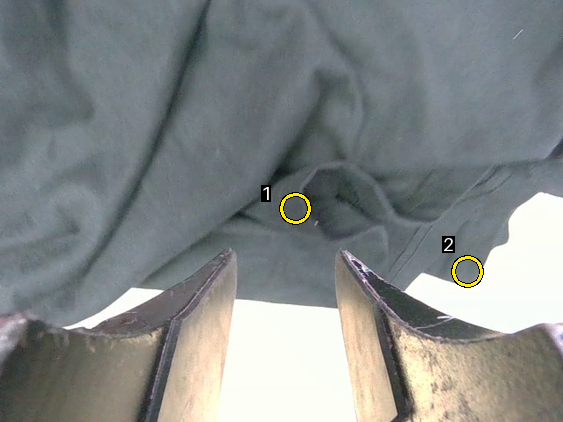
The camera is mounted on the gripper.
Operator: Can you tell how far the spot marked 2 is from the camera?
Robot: around 222 mm
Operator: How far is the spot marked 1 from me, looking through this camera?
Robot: around 193 mm
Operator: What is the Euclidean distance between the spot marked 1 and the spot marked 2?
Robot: around 122 mm
